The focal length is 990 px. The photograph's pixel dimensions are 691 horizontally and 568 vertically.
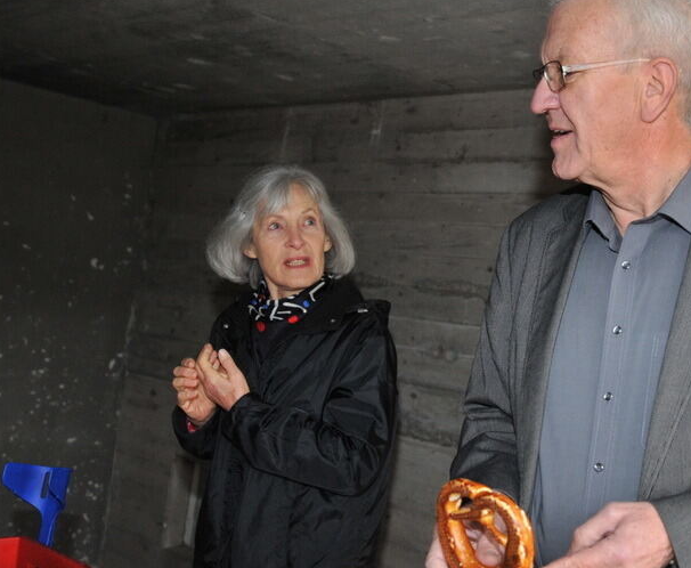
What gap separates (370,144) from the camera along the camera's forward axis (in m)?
4.18

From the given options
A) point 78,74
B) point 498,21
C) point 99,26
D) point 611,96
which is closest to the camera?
point 611,96

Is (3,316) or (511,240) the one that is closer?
(511,240)

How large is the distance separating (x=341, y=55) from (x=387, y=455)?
5.61 ft

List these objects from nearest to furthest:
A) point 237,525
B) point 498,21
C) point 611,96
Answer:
point 611,96, point 237,525, point 498,21

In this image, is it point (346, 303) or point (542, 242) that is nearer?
point (542, 242)

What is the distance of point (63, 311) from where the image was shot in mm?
4993

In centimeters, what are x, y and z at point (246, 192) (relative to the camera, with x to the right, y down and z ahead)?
(-27, -25, 275)

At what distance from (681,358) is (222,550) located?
132cm

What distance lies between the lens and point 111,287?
5.18 m

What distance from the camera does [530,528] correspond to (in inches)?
51.5

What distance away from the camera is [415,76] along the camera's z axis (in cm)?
366

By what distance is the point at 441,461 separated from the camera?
3693mm

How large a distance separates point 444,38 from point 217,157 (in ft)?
6.77

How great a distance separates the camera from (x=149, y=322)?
5169 mm

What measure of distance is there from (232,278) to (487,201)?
1263 mm

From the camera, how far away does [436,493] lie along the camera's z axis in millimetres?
3702

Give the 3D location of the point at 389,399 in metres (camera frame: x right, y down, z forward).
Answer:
(0.11, 0.28, 2.35)

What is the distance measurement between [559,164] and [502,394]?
40 cm

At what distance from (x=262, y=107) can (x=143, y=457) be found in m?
1.89

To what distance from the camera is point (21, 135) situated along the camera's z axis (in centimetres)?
479

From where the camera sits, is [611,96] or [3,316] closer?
[611,96]

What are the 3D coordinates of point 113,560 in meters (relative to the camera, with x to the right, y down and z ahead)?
(-1.22, 1.46, 5.16)
